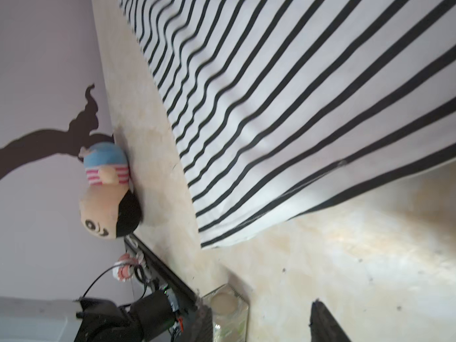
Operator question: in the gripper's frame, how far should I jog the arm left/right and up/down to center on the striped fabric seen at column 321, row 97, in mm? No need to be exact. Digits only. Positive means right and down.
41, -72
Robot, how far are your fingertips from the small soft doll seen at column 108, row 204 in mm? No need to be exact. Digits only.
410
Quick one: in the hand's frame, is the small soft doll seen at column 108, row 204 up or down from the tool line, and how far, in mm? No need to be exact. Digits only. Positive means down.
118
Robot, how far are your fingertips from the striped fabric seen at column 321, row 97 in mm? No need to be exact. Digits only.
123
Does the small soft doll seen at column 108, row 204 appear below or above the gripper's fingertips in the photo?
above
